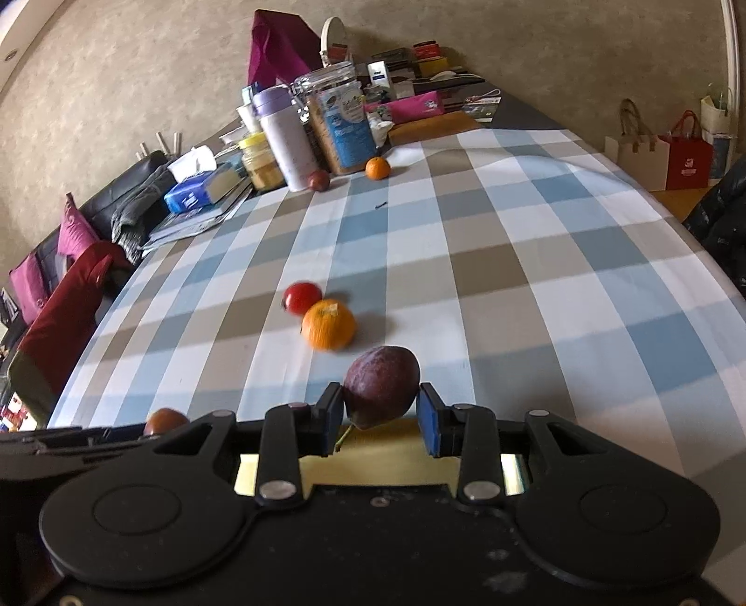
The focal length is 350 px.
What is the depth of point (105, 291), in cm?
57.4
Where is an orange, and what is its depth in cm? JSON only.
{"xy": [330, 325], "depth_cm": 26.3}
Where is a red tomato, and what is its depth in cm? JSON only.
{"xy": [301, 295], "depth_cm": 31.2}
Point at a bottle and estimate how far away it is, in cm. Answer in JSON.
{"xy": [278, 116], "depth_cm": 48.4}
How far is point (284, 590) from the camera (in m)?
0.034
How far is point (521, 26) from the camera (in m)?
1.104
